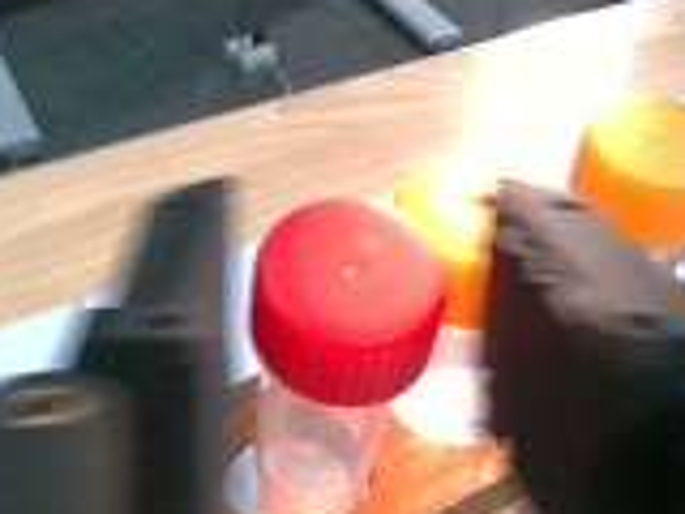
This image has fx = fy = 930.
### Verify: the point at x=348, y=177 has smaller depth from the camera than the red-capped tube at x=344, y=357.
no

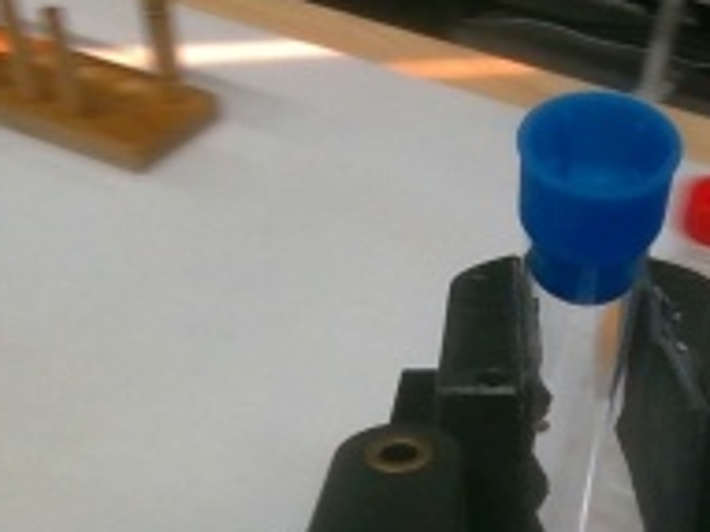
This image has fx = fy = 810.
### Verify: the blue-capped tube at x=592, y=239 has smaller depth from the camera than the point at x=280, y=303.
yes

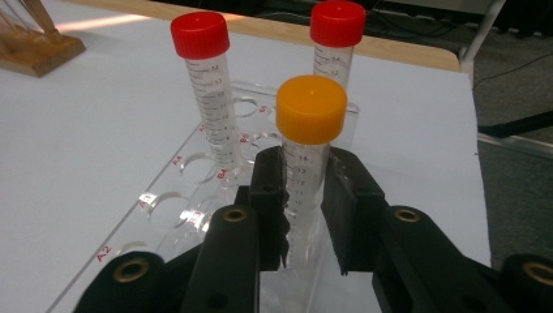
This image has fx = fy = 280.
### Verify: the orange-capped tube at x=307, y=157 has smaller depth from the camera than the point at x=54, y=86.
yes

